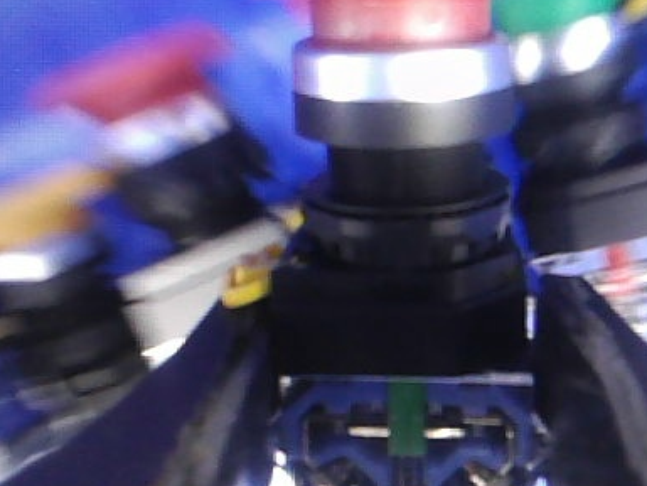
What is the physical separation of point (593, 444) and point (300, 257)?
44 millimetres

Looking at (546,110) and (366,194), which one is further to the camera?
(546,110)

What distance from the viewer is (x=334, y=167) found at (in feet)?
0.365

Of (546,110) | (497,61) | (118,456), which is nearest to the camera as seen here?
(118,456)

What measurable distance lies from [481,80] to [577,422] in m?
0.043

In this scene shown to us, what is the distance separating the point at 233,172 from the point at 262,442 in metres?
0.079

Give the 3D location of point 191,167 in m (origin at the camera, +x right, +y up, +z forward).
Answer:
(-0.028, 0.016, 0.178)

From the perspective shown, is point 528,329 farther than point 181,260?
No

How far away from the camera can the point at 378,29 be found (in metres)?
0.099

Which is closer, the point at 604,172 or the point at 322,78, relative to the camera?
the point at 322,78

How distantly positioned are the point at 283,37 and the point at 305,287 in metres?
0.083

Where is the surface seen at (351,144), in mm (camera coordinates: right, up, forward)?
(3, 12, 103)

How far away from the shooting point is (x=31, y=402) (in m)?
0.180

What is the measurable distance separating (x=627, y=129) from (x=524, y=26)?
0.030 meters

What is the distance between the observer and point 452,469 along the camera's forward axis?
0.383 feet

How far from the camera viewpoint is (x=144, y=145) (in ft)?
0.587

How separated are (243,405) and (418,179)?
0.113 ft

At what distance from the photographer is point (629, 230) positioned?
0.543 feet

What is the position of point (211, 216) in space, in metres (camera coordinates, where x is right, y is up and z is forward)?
(-0.023, 0.006, 0.178)

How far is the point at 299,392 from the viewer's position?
0.117 metres

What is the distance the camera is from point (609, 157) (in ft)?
0.536

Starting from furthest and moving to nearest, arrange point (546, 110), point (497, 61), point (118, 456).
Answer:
point (546, 110)
point (497, 61)
point (118, 456)

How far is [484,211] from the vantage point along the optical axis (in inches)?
4.22
